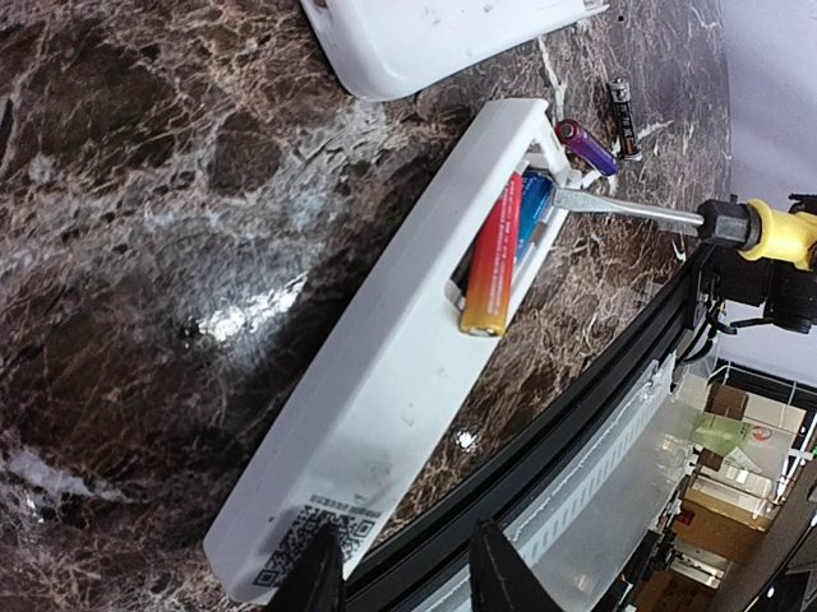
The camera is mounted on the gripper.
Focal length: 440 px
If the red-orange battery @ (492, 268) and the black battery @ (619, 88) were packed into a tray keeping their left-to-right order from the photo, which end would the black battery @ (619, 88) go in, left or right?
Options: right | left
right
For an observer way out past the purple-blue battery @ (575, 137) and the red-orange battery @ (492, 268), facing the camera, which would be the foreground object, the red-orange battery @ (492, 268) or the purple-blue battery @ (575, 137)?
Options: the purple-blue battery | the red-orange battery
the purple-blue battery
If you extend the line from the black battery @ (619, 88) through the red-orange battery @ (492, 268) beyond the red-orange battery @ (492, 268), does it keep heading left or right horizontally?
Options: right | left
left
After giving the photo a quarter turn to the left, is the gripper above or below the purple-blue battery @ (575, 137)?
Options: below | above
below
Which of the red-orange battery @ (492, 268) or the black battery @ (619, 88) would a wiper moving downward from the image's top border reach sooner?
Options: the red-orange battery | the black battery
the black battery
